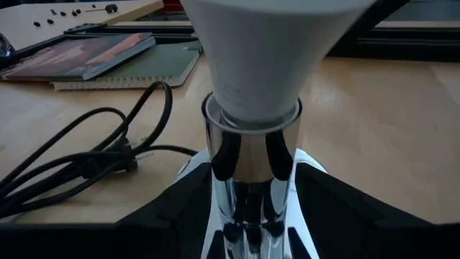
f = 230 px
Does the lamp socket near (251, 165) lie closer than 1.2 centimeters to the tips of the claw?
nope
